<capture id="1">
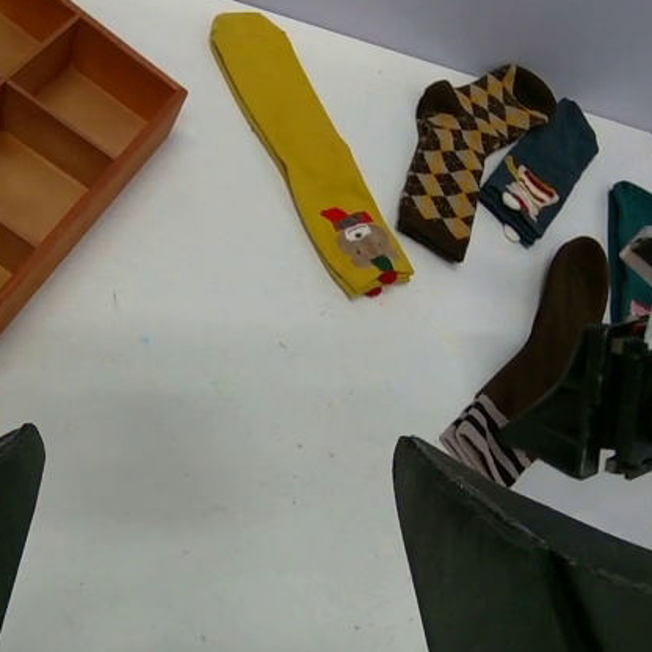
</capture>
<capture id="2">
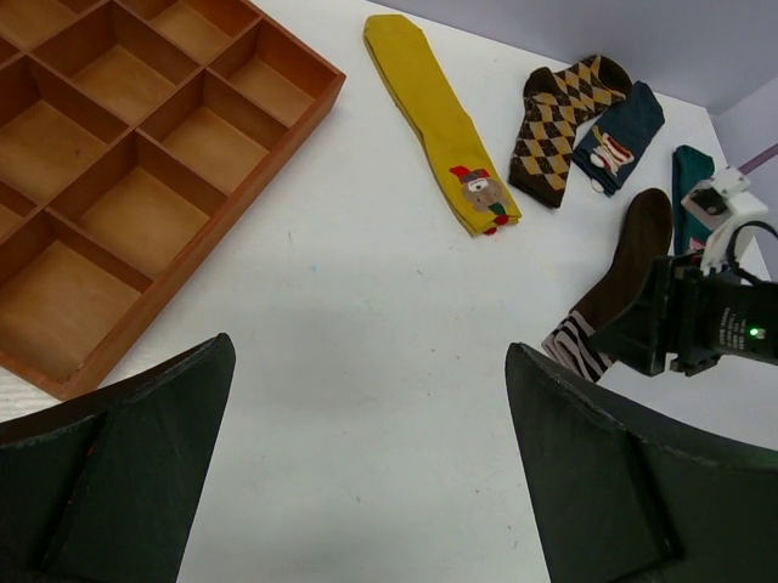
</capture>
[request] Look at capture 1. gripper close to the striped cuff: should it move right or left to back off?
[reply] Left.
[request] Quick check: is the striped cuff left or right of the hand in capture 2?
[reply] Right.
